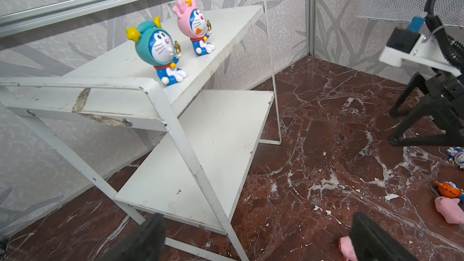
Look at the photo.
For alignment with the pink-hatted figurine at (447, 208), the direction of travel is right.
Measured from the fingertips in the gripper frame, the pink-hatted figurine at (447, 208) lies 341 mm to the right, 205 mm down and 169 mm forward.
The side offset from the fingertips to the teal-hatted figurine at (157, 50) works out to 75 mm to the left.
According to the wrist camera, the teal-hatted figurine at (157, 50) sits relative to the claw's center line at 63 mm up.
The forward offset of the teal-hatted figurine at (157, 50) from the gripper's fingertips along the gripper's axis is 92 mm.
